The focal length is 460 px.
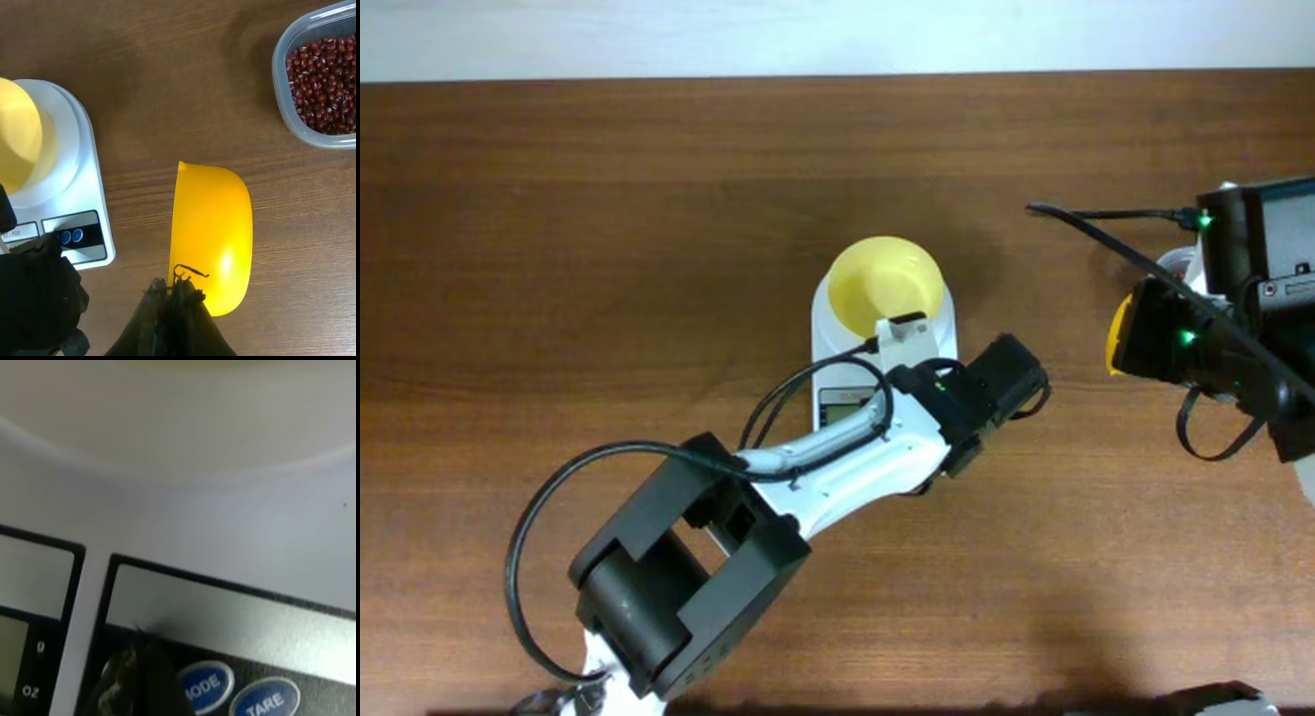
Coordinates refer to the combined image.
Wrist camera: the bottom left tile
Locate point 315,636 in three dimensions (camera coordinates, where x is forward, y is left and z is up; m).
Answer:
(0.100, -0.029, -0.021)

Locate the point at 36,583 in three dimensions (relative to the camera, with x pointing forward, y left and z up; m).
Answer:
(0.097, 0.030, -0.010)

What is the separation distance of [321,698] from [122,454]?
0.220 feet

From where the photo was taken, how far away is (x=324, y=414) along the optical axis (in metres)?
0.085

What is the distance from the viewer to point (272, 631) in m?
0.099

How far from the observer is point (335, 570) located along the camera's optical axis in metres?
0.099

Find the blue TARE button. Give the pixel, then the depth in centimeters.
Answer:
[264,708], 10.2 centimeters

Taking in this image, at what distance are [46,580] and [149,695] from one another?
3.7cm

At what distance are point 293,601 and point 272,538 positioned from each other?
0.014 metres

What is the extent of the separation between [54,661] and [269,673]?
47 millimetres

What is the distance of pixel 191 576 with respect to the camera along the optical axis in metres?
0.097

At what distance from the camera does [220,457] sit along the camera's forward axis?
0.085 meters

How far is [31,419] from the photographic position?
83 mm

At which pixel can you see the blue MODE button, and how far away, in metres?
[201,685], 0.101 metres

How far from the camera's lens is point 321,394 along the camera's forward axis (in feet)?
0.274

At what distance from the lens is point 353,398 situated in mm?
85
